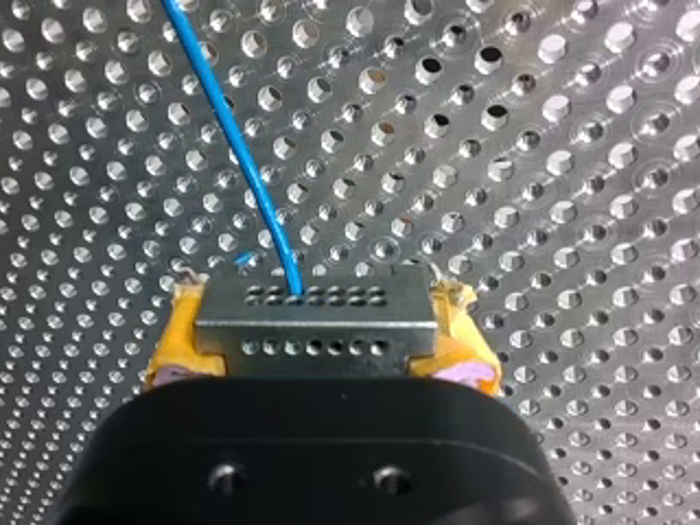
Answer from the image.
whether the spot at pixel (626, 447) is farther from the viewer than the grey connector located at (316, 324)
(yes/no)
Yes.
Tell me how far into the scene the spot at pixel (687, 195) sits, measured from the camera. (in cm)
23.7
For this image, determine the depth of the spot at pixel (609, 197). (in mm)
243
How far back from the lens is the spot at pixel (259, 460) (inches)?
3.0
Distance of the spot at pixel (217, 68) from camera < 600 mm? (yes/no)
Yes.
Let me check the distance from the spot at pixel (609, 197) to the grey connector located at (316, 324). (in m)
0.166
